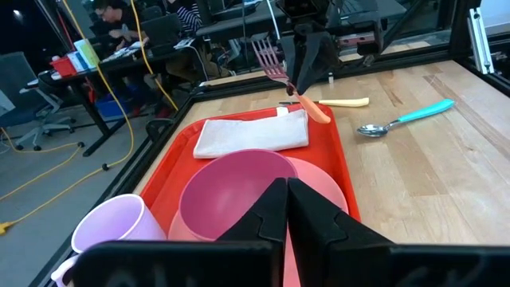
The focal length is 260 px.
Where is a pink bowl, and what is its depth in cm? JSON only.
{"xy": [227, 186], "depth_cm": 37.6}
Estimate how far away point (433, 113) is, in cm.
47.8
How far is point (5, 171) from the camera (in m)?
2.918
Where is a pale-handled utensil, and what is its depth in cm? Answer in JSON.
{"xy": [355, 103], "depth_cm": 56.5}
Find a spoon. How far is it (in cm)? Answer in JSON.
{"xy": [374, 131], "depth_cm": 46.0}
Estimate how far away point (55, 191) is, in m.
2.311
